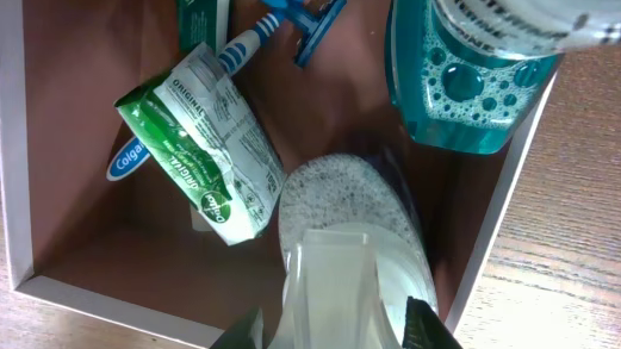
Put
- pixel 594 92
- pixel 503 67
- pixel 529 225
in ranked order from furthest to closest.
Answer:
pixel 529 225
pixel 594 92
pixel 503 67

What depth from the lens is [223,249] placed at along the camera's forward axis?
24.6 cm

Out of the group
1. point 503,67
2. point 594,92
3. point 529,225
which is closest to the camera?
point 503,67

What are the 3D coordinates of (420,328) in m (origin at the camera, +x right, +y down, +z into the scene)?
(0.022, 0.031, 0.076)

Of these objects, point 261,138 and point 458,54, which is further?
point 261,138

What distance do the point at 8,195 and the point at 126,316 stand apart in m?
0.07

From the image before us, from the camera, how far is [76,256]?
0.21m

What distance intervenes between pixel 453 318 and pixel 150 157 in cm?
19.4

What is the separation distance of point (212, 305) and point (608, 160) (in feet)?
0.73

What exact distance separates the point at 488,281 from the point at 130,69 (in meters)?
0.25

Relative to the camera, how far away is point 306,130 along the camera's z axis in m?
0.23

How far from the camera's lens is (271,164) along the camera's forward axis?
208 millimetres

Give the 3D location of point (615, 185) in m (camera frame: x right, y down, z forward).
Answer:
(0.167, 0.006, 0.207)

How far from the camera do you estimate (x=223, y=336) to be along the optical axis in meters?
0.07

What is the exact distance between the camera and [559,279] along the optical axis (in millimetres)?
225

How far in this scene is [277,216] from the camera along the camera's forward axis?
0.780ft

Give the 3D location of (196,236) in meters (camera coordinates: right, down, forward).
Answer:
(-0.073, 0.040, 0.247)

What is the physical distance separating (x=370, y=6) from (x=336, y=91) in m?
0.05

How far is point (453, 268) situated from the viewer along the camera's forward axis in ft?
0.52

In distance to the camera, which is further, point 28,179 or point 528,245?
point 528,245

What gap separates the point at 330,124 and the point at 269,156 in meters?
0.04

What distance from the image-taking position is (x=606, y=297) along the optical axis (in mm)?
223

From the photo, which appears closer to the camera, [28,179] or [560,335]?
[28,179]
